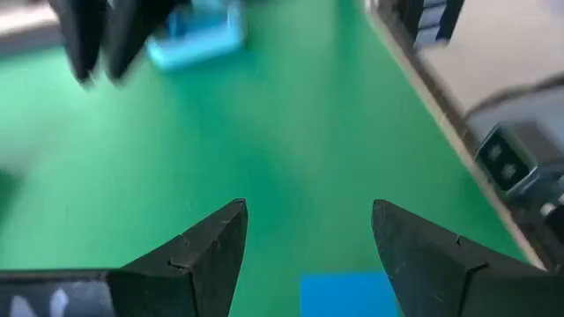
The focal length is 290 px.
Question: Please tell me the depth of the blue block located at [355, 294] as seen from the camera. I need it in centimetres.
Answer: 17.7 cm, roughly.

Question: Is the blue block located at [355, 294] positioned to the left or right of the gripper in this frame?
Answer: Right.

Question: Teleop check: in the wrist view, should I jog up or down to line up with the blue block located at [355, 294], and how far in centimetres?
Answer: It's 8.3 cm down.

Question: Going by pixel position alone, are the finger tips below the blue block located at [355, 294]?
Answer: No.

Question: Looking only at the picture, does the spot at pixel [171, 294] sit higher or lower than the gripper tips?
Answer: The spot at pixel [171, 294] is lower in the picture.

